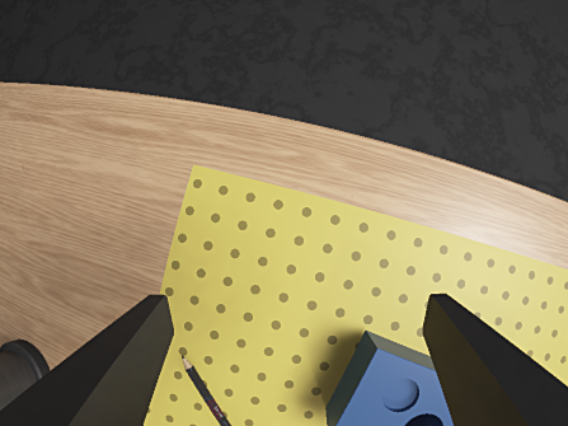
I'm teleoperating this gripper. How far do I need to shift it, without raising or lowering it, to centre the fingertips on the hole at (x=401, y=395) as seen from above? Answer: about 12 centimetres
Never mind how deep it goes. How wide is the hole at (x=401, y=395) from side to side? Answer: about 3 centimetres
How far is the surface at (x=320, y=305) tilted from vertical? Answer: about 90 deg
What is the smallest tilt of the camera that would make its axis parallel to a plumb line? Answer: about 7 deg
